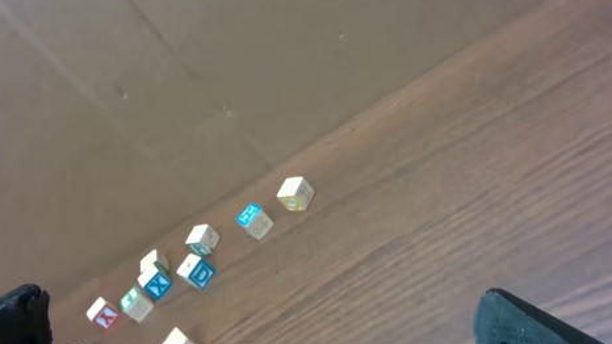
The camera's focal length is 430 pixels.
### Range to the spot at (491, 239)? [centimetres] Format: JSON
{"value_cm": 36.3}

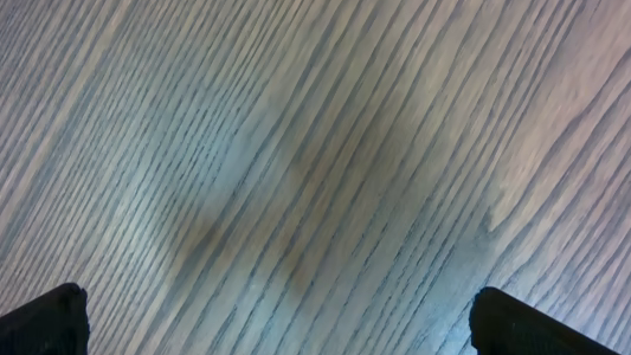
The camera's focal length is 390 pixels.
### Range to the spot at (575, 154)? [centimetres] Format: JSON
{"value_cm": 20.4}

